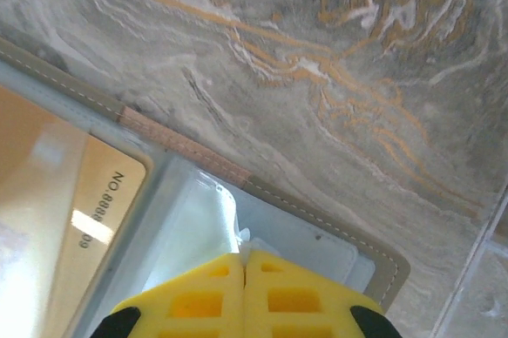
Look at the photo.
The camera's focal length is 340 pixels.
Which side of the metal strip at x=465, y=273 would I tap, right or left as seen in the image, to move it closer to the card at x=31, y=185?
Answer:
Right.
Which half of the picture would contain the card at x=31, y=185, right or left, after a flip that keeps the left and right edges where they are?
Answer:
Left.
